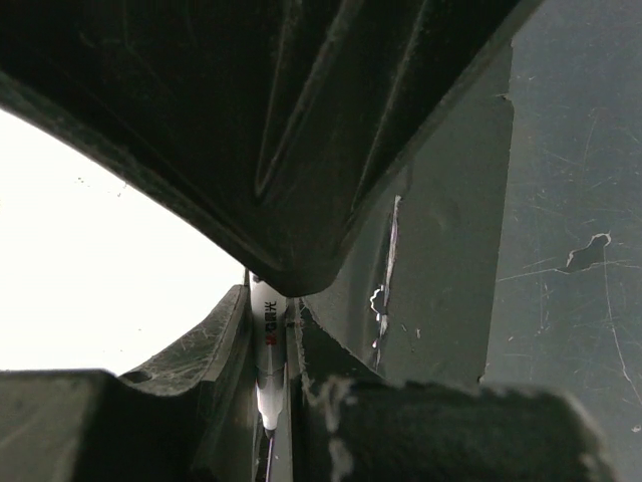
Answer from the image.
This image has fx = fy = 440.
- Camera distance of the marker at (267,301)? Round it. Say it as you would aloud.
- Thirteen centimetres
